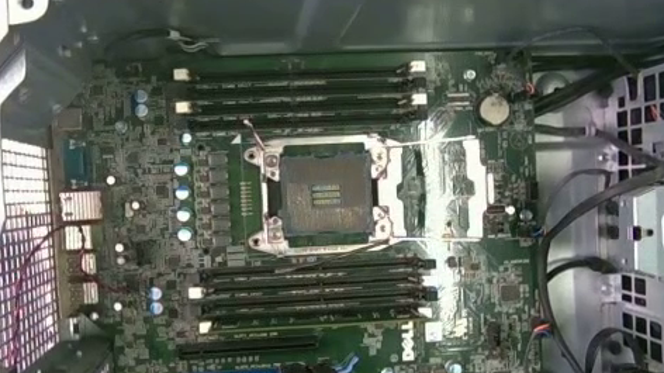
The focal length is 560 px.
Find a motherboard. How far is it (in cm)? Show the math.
Location: (327, 213)
Endpoints: (64, 251), (534, 248)
Size in the image = sqrt((534 - 64)^2 + (251 - 248)^2) = 470 px
True size: about 30.1 cm
Depth = focal length * true size / size in the image = 560 * 30.1 / 470 = 35.9 cm
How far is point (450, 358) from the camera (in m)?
0.369
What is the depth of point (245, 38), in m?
0.323
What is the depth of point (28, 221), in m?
0.278
